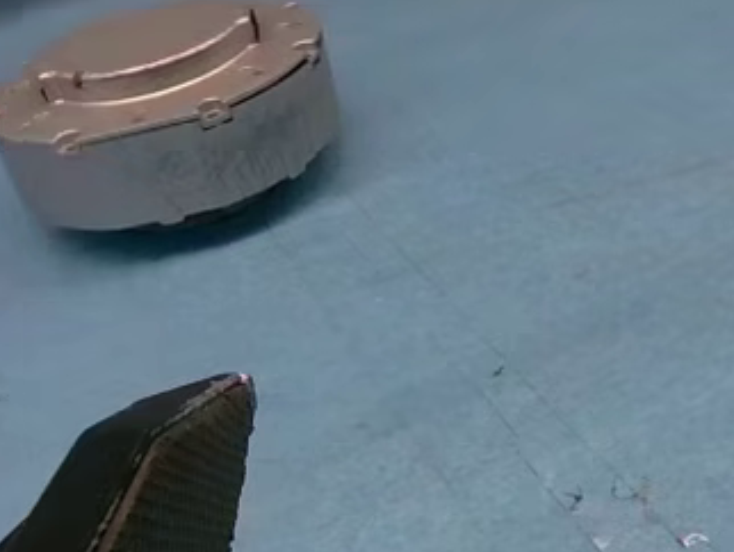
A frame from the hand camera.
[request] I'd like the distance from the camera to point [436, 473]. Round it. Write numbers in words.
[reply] Seventeen centimetres
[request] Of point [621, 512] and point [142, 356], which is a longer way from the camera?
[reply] Point [142, 356]
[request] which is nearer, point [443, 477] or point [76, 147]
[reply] Point [443, 477]
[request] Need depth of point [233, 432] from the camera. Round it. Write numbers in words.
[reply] Ten centimetres
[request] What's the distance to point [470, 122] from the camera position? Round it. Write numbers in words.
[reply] Twenty-eight centimetres
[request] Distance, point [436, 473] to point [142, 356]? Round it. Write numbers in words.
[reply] Eight centimetres
